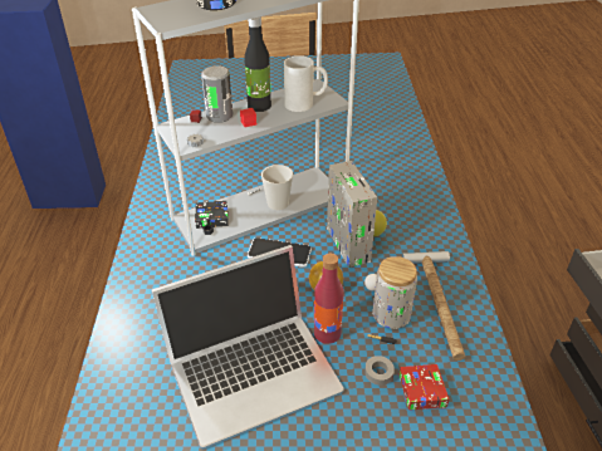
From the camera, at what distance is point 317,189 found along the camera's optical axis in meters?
1.71

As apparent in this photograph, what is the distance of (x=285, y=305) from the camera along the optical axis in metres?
1.33

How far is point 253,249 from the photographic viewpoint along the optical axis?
153.2cm

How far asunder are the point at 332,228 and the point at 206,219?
0.33 meters

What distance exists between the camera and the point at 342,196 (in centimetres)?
142.0

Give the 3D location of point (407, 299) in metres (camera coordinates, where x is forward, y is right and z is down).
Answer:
(1.294, 0.225, 0.156)

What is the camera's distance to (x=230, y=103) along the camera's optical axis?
4.649 ft

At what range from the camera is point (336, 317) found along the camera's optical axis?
1.27 meters

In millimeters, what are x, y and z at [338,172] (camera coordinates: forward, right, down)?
(1441, 90, -127)

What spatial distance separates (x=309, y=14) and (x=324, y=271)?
5.876 feet

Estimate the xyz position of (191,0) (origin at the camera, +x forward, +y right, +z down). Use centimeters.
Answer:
(125.8, -23.5, -48.7)

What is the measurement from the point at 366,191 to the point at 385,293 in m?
0.24

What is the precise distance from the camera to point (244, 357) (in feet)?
4.20

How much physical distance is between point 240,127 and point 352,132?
62.6 cm

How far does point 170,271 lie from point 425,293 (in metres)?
0.62

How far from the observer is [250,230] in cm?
158.3

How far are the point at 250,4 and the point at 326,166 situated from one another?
0.67 metres

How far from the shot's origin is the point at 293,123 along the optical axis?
4.717 ft
